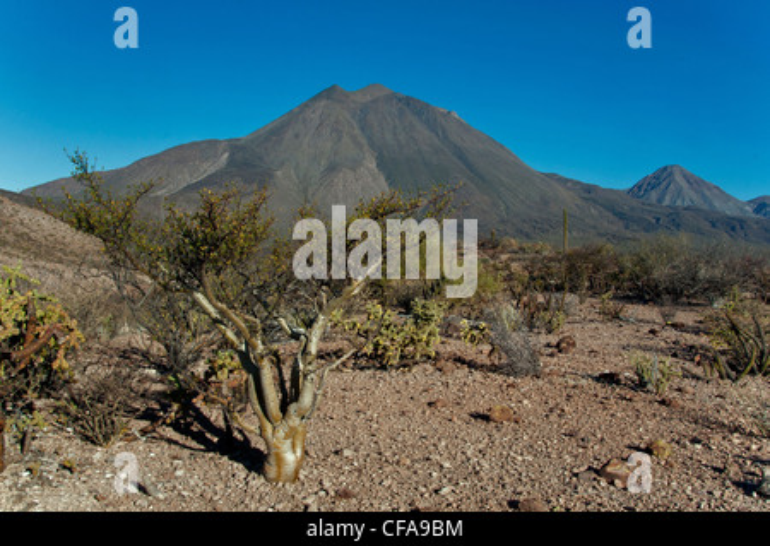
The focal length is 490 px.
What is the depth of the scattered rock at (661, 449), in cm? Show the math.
Edges: (646, 449), (672, 449)
True size ≈ 20.0 cm
Size in pixels = 672 - 646 = 26 px
Depth = focal length × true size / size in pixels = 490 × 20.0 / 26 = 376.9 cm
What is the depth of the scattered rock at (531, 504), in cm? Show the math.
Edges: (517, 508), (548, 508)
True size ≈ 20.3 cm
Size in pixels = 548 - 517 = 31 px
Depth = focal length × true size / size in pixels = 490 × 20.3 / 31 = 320.9 cm
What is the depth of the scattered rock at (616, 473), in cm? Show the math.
Edges: (602, 465), (629, 477)
True size ≈ 21.3 cm
Size in pixels = √((629 - 602)² + (477 - 465)²) = 30 px
Depth = focal length × true size / size in pixels = 490 × 21.3 / 30 = 347.9 cm
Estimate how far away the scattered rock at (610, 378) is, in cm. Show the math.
Edges: (595, 377), (623, 378)
True size ≈ 33.2 cm
Size in pixels = √((623 - 595)² + (378 - 377)²) = 28 px
Depth = focal length × true size / size in pixels = 490 × 33.2 / 28 = 581.0 cm
